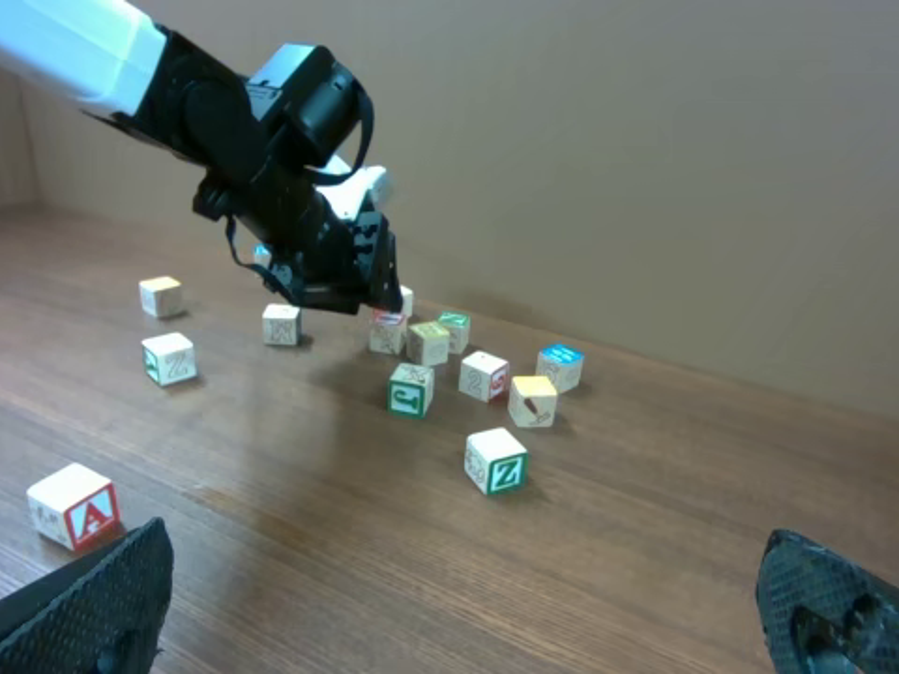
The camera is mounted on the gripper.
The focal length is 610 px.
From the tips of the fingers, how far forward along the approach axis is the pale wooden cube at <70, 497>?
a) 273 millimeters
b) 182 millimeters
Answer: b
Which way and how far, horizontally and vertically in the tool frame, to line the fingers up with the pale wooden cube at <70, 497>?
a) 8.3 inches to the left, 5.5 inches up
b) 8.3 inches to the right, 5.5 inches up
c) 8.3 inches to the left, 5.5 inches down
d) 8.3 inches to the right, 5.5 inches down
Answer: c
